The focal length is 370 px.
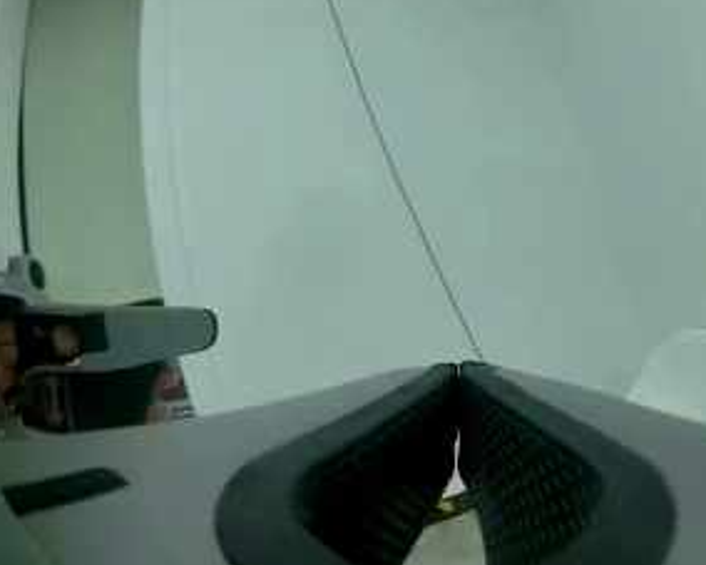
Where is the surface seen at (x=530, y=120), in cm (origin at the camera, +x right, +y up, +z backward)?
(64.4, 58.0, -117.8)

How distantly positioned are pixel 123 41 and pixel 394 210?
137.6 cm

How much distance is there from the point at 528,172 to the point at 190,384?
134.8cm

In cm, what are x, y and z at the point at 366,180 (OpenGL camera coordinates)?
(3.7, 32.8, -121.1)

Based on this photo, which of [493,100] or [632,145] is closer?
[632,145]

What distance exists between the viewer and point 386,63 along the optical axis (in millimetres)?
1170

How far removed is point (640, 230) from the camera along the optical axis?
3.398ft

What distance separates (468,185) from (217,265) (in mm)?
864

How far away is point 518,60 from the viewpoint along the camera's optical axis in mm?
1155

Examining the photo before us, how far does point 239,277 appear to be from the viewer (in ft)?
4.069

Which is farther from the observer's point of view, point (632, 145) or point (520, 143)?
point (520, 143)

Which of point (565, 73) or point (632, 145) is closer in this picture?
point (632, 145)

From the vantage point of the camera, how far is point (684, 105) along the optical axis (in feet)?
2.186

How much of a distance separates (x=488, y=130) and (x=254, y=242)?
0.883 meters

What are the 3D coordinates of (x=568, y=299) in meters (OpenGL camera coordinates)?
(0.762, -0.100, -1.239)

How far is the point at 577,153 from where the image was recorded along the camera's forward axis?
3.888 feet

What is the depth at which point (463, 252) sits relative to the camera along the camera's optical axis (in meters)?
1.226

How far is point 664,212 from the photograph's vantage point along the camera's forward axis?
35.01 inches

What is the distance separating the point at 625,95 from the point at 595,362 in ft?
3.278

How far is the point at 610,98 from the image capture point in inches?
37.55

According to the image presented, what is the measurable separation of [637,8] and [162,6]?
5.545ft
